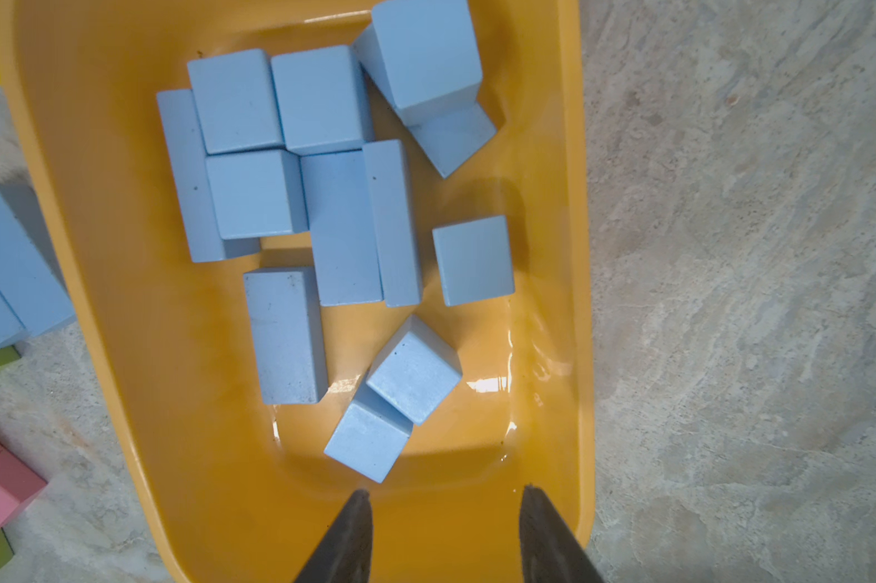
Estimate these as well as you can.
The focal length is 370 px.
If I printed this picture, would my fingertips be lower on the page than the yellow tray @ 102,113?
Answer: yes
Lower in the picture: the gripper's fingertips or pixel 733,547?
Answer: pixel 733,547
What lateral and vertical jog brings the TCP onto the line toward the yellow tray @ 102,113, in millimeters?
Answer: left: 121; up: 81
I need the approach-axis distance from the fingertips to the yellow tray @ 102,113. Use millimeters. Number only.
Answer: 78
